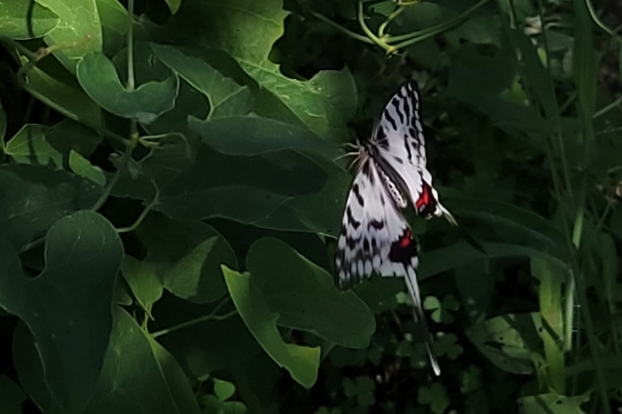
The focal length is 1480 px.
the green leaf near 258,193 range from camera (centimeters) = 40
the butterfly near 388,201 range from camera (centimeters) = 40
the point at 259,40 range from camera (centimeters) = 46
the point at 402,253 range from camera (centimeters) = 40
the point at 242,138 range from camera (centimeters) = 37
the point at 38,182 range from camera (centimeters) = 38
